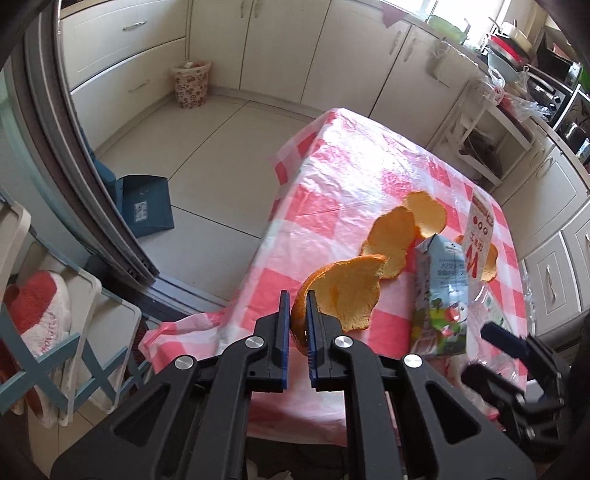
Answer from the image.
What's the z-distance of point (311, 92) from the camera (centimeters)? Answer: 100.9 centimetres
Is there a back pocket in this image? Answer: nope
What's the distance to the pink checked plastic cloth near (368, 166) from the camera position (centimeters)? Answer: 31.6 centimetres
